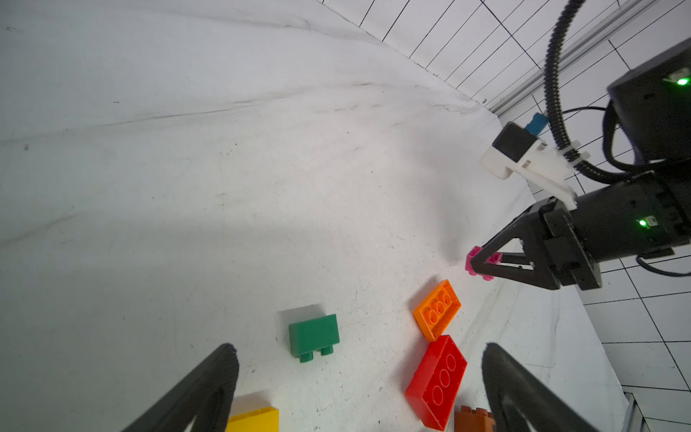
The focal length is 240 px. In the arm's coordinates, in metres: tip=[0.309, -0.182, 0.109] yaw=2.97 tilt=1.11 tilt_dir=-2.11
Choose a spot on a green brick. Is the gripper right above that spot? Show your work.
Green brick: pixel (312, 333)
Going straight down, the gripper lands at: (275, 359)
Error right in the image: about 0.019 m
Error up in the image: about 0.014 m
Image right, in the arm's axes = (cos(yaw), sin(yaw)) = (cos(2.97), sin(2.97)) = (-0.985, 0.171)
Image up, in the arm's axes = (-sin(yaw), cos(yaw)) = (-0.171, -0.985)
Move = error right * image right + error up * image up = 0.019 * (-0.985, 0.171) + 0.014 * (-0.171, -0.985) = (-0.021, -0.011) m
Goal = tip + move = (0.309, -0.182) + (-0.021, -0.011) = (0.288, -0.193) m
Distance to move = sqrt((-0.021)^2 + (-0.011)^2) = 0.024 m
Lined up (within 0.02 m)? 0.024 >= 0.02, so no
